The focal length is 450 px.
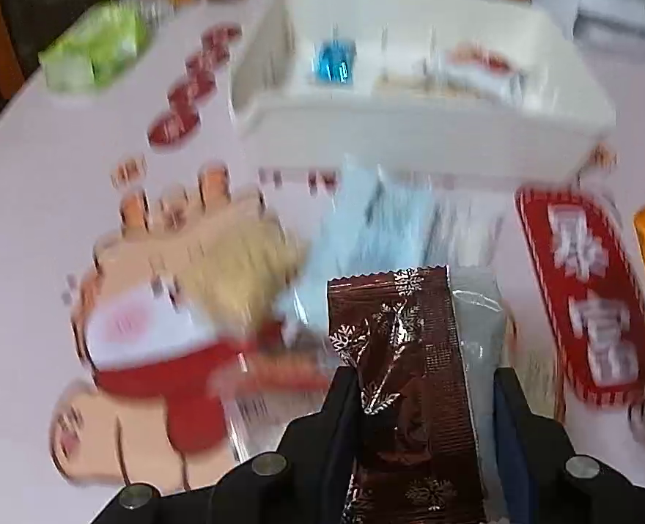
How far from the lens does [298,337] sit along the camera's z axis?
0.940ft

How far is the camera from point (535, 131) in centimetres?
30.5

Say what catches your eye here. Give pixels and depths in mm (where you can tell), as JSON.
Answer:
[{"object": "table", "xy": [19, 226]}, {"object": "brown packet", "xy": [411, 394], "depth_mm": 109}]

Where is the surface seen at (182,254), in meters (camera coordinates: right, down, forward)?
(-0.108, -0.006, 0.333)

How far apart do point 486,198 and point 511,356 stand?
0.470ft

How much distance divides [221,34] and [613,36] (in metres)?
0.553

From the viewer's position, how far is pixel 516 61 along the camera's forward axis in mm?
475

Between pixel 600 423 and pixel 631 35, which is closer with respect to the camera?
pixel 600 423

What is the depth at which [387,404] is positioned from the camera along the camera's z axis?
0.109 m

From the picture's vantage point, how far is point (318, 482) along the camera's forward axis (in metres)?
0.075

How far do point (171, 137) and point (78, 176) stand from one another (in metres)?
0.102

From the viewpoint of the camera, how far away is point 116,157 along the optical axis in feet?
1.321

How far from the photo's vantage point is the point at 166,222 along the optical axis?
0.352 meters

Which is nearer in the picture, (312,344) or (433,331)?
(433,331)

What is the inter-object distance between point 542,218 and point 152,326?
31.6 centimetres

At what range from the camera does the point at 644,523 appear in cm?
5.2

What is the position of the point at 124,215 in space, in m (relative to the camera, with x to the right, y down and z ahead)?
(-0.171, -0.039, 0.359)

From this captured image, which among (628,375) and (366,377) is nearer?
(366,377)
